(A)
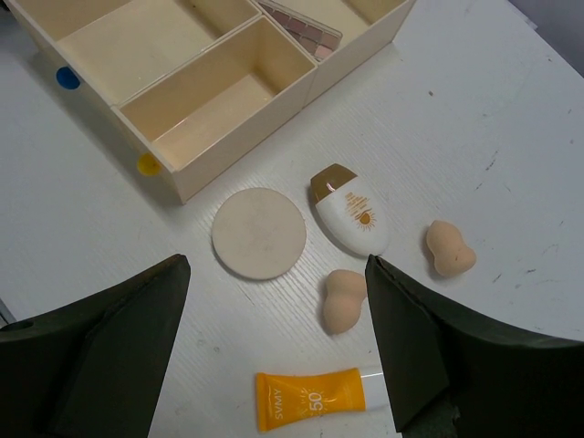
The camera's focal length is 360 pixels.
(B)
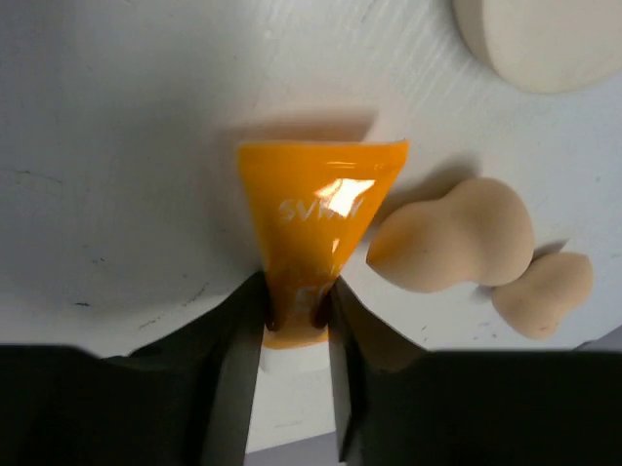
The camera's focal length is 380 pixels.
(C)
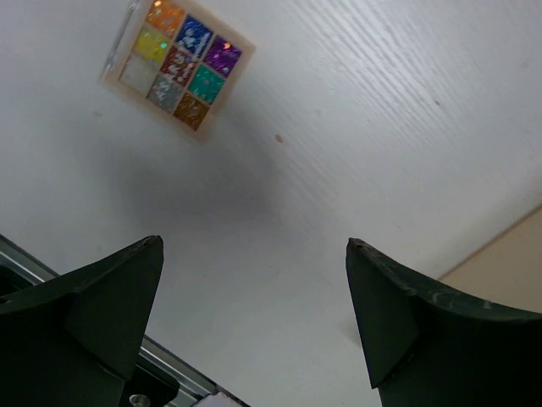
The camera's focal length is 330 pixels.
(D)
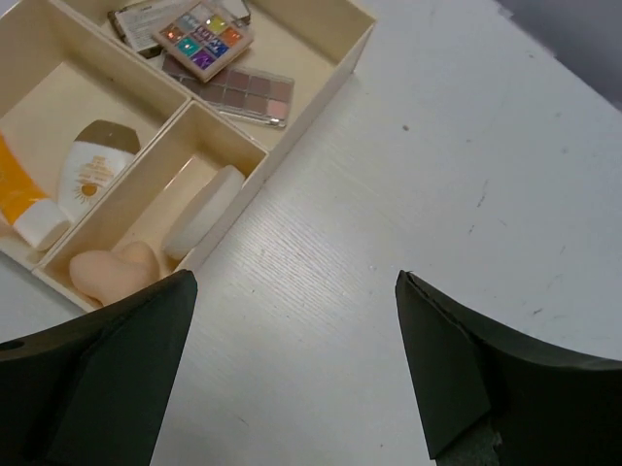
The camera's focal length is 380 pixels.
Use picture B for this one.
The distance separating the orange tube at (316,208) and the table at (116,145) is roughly 0.050 m.
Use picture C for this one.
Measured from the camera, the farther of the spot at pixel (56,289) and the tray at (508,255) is the tray at (508,255).
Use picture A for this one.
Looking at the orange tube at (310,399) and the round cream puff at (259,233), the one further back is the round cream puff.
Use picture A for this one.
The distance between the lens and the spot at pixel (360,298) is 0.313 m.
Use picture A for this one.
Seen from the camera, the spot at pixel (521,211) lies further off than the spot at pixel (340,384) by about 0.110 m.
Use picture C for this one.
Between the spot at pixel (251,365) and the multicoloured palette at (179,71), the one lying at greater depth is the spot at pixel (251,365).
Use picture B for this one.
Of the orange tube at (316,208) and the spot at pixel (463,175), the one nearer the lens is the orange tube at (316,208).
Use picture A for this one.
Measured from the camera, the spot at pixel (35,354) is 0.060 m away.
